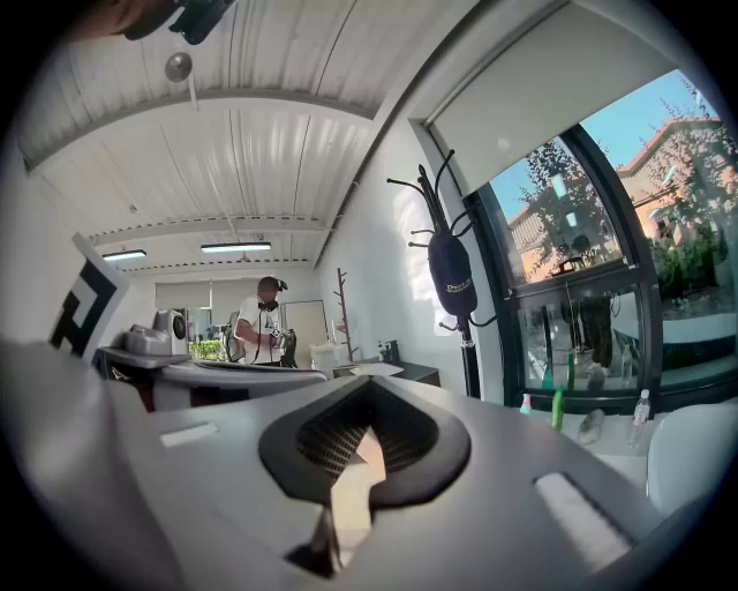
**Question:** Work out how far the point at (x=356, y=330) is from the point at (x=290, y=177). Report lengths in metres.
**Answer:** Roughly 2.04 m

**Question:** Please tell me the depth of the point at (x=362, y=142) as seen from the camera. Report lengths in metres.
**Answer:** Roughly 1.32 m

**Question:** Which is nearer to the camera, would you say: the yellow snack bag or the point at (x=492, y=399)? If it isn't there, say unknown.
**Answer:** unknown

**Question:** What's the depth to the bag? Report lengths in metres. If it isn't there, say unknown.
**Answer:** Roughly 0.48 m

